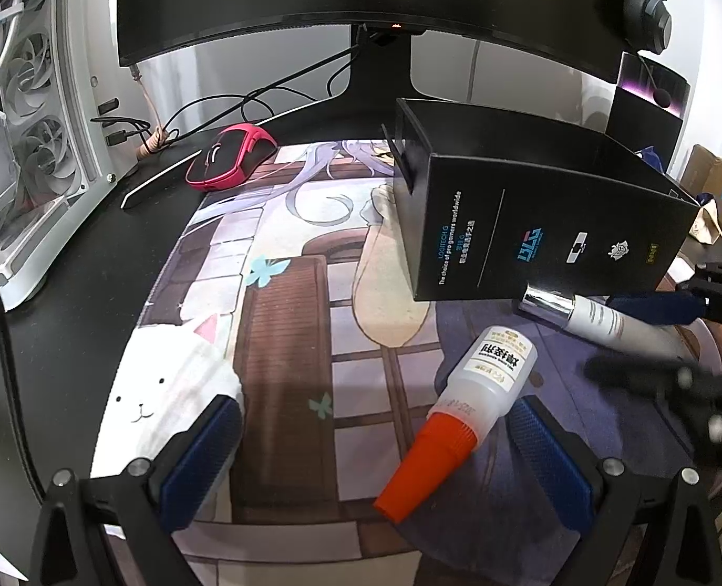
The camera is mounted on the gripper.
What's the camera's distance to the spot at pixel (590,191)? Seen from the camera, the spot at pixel (590,191) lies at a depth of 4.2 inches.
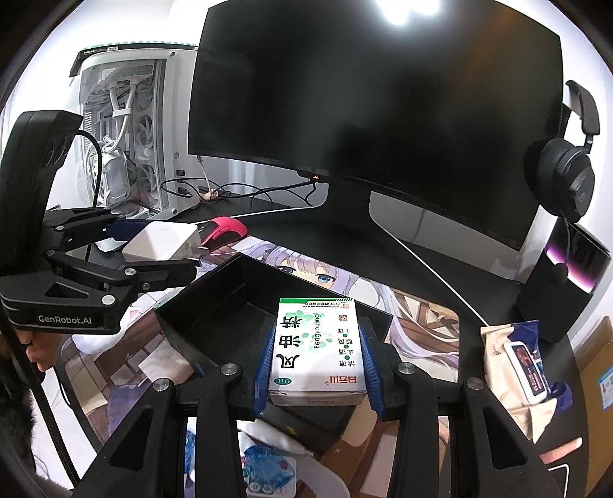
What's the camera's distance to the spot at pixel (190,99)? Seen from the camera, the spot at pixel (190,99) lies at a depth of 12.9 inches.
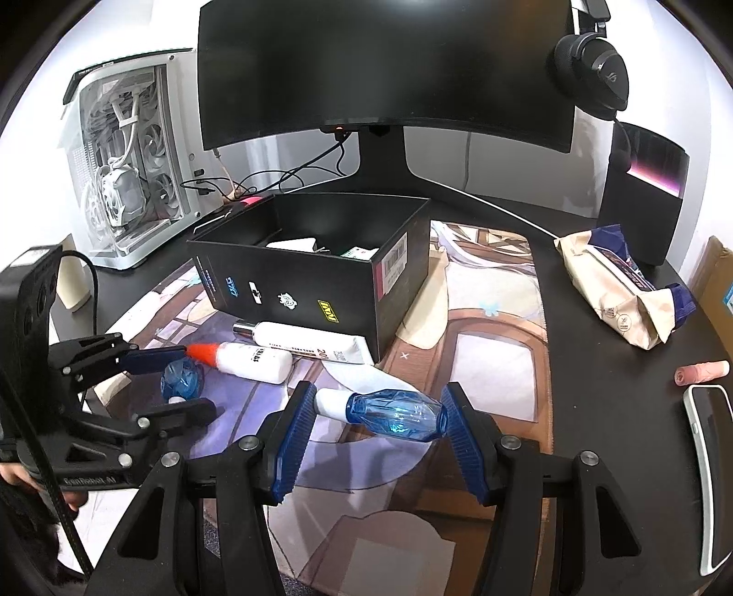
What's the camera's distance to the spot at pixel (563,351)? Seen from the camera, the spot at pixel (563,351) lies at a depth of 6.9 inches.
